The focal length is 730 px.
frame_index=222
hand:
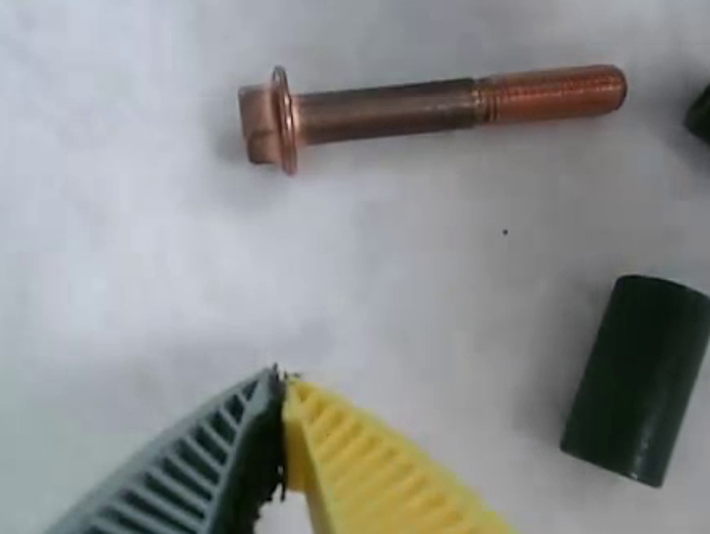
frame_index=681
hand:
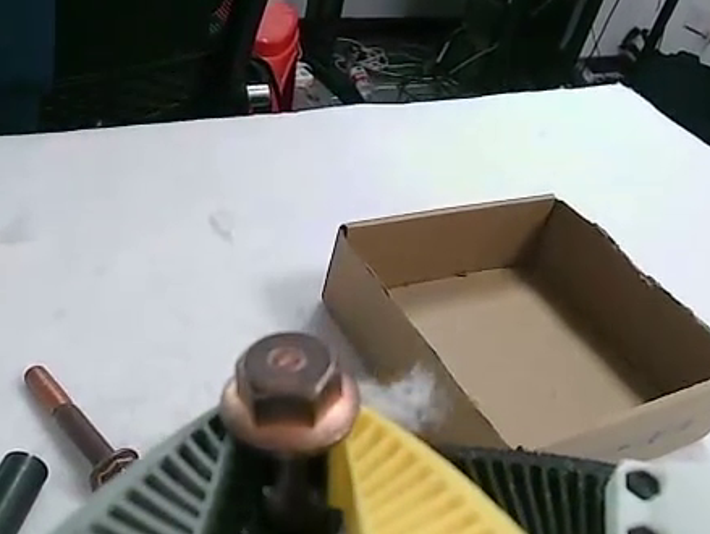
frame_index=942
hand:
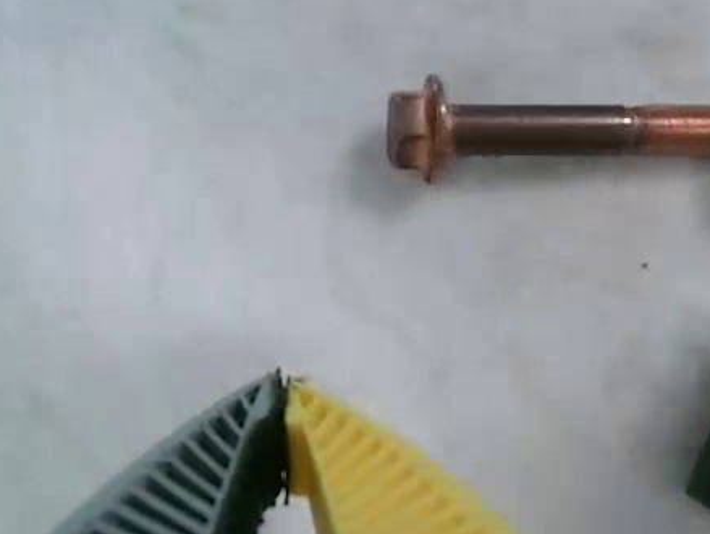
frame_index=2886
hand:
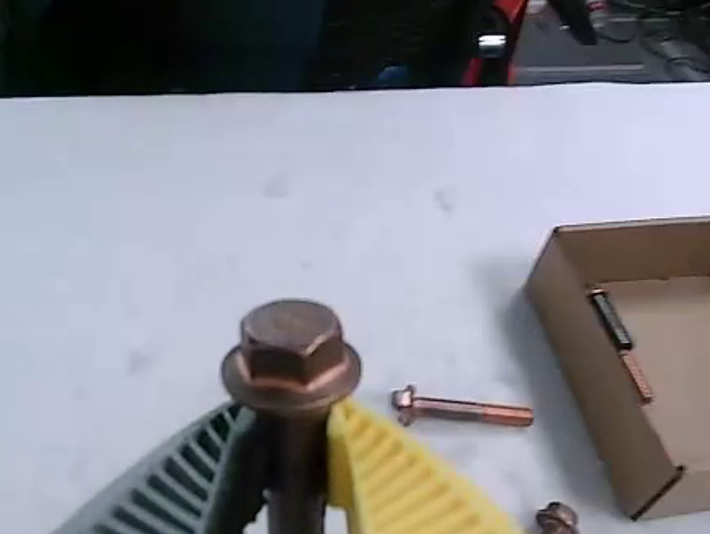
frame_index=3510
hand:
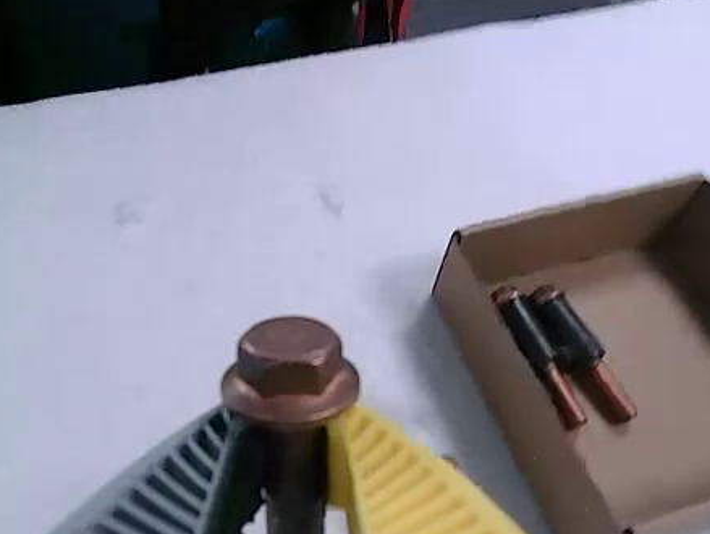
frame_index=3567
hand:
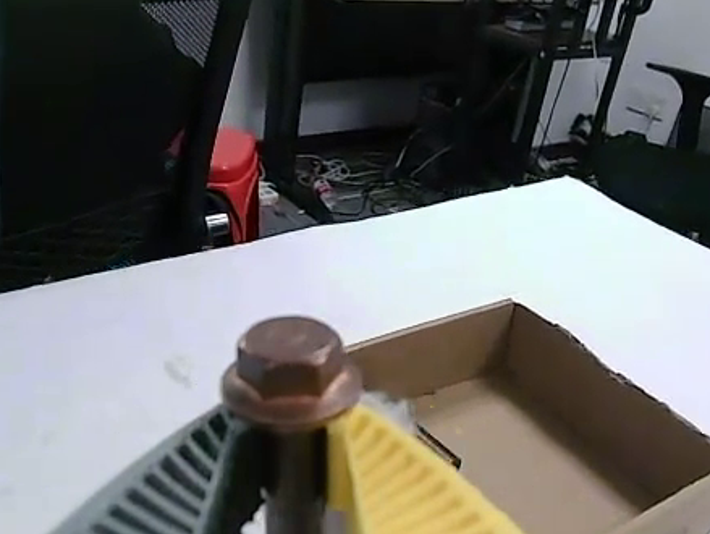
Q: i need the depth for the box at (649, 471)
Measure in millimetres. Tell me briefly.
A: Around 385mm.
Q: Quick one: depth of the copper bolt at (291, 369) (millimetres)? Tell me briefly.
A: Depth: 107mm.
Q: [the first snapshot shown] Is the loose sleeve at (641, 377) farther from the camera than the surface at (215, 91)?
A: No.
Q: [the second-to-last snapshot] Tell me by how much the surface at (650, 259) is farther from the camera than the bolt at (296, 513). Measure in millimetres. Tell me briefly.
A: Around 298mm deeper.
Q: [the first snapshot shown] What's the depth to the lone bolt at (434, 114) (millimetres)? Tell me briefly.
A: 138mm from the camera.
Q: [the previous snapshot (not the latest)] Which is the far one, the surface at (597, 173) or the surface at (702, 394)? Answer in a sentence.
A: The surface at (597, 173) sits farther back.
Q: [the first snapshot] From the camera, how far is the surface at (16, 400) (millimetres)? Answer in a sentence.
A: It's about 140mm away.
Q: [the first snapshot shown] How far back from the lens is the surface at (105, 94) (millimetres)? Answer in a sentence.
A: It's roughly 150mm from the lens.
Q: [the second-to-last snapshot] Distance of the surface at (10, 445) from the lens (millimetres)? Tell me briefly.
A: Roughly 307mm from the viewpoint.
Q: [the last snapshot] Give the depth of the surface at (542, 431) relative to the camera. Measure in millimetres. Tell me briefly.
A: Maybe 411mm.
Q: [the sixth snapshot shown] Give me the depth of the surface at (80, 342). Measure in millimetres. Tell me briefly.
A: 432mm.
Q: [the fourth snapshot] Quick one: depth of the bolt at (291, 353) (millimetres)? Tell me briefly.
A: 106mm or so.
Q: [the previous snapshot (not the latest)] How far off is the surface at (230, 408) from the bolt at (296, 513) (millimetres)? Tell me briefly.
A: 23mm
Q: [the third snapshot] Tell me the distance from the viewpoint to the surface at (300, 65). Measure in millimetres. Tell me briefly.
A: Looks like 154mm.
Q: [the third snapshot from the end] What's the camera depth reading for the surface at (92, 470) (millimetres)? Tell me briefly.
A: Approximately 335mm.
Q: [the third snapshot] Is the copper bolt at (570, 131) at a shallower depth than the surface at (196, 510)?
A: No.
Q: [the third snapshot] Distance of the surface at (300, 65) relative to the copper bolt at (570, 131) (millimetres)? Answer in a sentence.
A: I get 57mm.
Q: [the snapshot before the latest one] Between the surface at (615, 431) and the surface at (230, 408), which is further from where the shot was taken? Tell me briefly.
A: The surface at (615, 431), I'd say.
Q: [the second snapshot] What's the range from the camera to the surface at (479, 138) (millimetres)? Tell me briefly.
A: About 574mm from the camera.
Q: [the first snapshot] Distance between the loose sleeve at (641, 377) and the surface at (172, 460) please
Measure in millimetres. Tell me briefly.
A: Somewhere around 79mm.
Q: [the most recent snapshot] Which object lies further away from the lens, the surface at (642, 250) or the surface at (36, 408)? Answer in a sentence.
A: The surface at (642, 250) lies farther out.
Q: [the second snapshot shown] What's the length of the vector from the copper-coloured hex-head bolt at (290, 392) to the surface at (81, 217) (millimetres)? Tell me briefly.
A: Roughly 335mm in a straight line.
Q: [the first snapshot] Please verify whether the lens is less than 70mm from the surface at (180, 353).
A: No.
